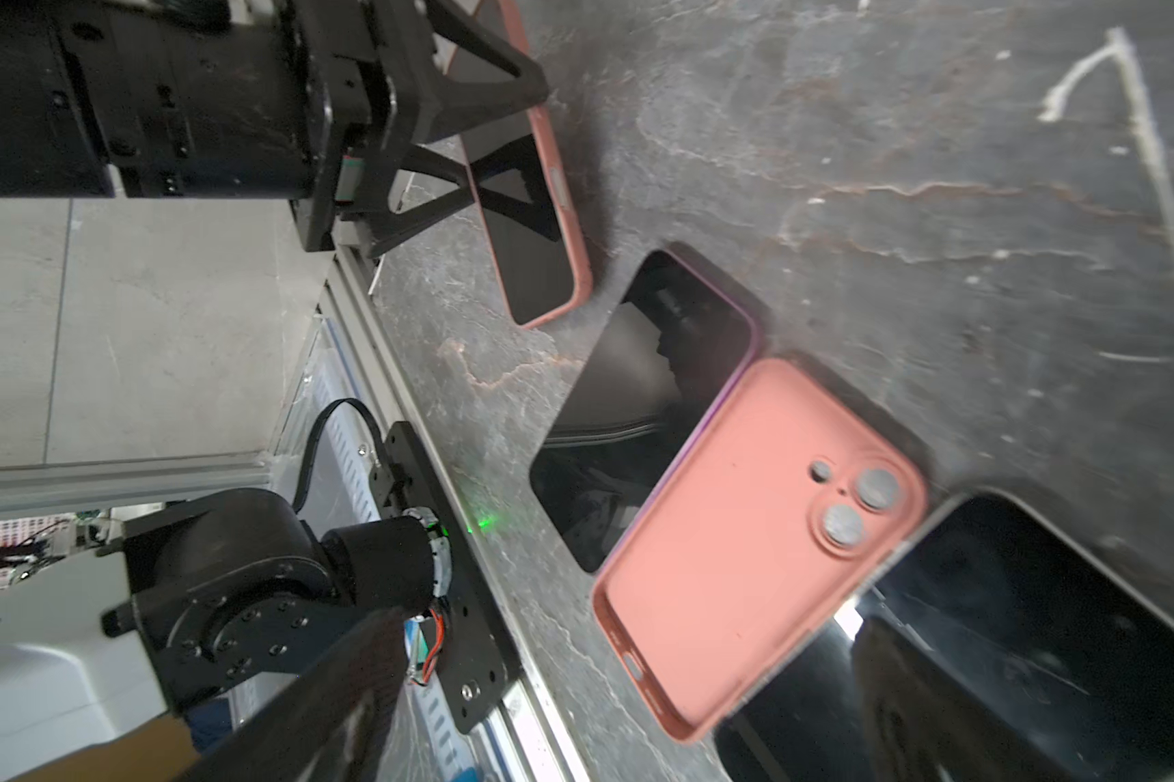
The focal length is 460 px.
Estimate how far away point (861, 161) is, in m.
0.170
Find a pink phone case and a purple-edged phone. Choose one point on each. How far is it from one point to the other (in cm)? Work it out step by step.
Pink phone case: pixel (726, 575), depth ≈ 19.1 cm
Purple-edged phone: pixel (676, 345), depth ≈ 20.5 cm
Difference in the image plane ≈ 9.3 cm
Depth difference = 20.5 − 19.1 = 1.4 cm
Total distance = √(difference in the image plane² + depth difference²) = √(9.3² + 1.4²) = 9.4 cm
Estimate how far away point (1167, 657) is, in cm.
11.3
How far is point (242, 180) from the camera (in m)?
0.166
